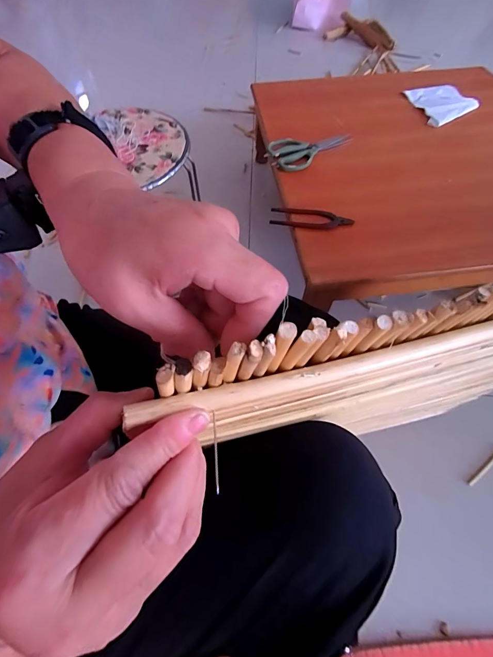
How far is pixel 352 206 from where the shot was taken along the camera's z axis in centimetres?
63.6

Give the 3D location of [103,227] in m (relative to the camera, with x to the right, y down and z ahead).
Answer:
(-0.064, -0.047, 0.146)

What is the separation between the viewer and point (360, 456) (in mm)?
282

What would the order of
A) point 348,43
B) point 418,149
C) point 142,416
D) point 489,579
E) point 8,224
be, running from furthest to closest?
point 348,43 > point 418,149 > point 489,579 > point 8,224 > point 142,416

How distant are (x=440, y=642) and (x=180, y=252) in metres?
0.679

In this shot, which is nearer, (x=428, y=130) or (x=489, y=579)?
(x=489, y=579)

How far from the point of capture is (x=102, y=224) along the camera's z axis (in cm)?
14.6

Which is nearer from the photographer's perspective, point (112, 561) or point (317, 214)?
point (112, 561)

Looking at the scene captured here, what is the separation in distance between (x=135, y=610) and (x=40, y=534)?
0.051 meters

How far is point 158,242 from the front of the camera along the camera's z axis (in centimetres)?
13.8

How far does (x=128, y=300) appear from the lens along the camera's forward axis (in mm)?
152

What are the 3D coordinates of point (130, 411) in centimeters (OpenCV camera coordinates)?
(-5.1, 3.3, 15.8)

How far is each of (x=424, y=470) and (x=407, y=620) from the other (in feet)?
0.675

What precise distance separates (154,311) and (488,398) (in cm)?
76.9

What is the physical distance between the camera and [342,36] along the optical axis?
1531 millimetres

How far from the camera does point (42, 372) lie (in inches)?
10.88

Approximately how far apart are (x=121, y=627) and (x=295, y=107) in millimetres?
985

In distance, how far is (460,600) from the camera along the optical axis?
0.592 metres

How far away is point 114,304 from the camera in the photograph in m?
0.154

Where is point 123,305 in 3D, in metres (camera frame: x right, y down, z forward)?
(-0.056, -0.013, 0.153)

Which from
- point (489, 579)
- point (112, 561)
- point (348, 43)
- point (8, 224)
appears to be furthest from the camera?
point (348, 43)

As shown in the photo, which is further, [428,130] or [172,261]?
[428,130]
